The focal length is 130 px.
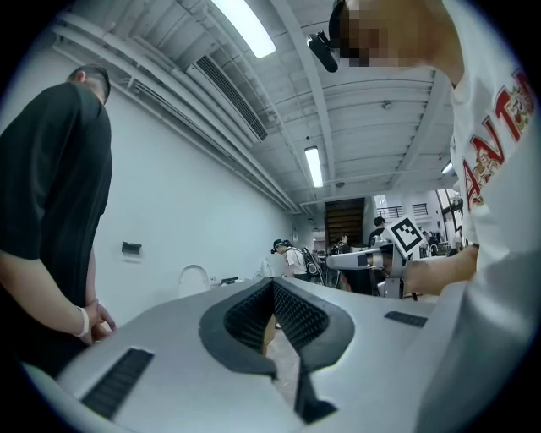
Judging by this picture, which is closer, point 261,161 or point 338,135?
point 338,135

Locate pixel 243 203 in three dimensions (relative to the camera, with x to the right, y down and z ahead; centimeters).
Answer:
(-47.0, -24.1, 230.6)

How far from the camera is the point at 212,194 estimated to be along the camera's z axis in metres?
1.71

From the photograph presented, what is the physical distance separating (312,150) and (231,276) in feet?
7.10

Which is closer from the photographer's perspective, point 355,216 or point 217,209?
point 217,209

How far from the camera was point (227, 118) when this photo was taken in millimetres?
1244

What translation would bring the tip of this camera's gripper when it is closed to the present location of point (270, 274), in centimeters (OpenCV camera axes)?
(0.6, 117.6, 244.7)

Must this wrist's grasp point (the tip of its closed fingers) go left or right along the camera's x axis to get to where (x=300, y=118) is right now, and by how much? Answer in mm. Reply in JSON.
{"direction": "right", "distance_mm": 412}

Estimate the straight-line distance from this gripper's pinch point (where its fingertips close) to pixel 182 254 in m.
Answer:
1.54

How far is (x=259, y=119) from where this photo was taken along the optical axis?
136.5 centimetres

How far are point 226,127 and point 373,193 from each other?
3.48 metres

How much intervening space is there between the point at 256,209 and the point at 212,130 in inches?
65.87

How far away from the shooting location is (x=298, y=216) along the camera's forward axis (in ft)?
14.66

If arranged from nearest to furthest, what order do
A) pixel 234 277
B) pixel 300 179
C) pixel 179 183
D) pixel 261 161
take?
pixel 179 183 < pixel 234 277 < pixel 261 161 < pixel 300 179

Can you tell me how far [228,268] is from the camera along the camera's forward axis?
5.868 feet

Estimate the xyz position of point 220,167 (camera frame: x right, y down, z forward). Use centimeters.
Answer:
(-77.7, -78.3, 186.6)

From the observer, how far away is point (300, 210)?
3.97m

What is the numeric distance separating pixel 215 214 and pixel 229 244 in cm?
51.6

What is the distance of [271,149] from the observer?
202.1 centimetres

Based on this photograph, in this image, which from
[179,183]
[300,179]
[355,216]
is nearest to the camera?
[179,183]

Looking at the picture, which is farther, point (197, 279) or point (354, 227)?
point (354, 227)

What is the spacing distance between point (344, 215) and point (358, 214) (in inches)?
17.78

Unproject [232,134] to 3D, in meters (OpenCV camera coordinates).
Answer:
(-0.469, -1.061, 1.438)

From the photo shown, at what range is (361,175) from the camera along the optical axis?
2.33 metres

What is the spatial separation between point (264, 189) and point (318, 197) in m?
1.66

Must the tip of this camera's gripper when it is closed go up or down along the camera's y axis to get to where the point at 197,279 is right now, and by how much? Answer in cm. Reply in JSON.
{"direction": "down", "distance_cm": 59.1}

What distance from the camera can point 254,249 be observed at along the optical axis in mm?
2388
